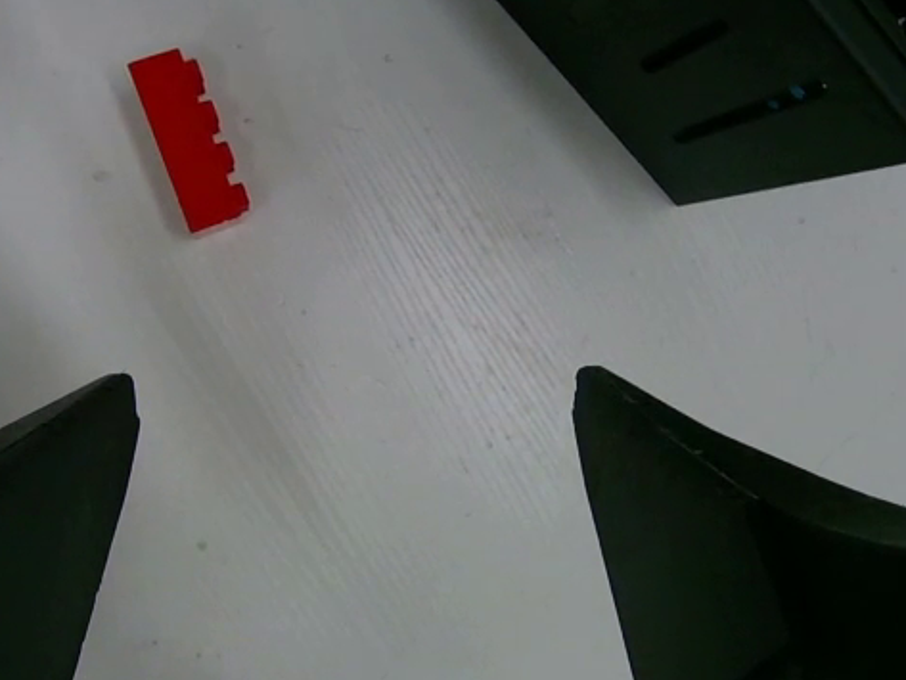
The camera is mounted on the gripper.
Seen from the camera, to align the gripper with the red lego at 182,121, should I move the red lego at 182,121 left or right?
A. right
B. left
A
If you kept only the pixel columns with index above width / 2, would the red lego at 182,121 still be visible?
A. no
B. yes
A
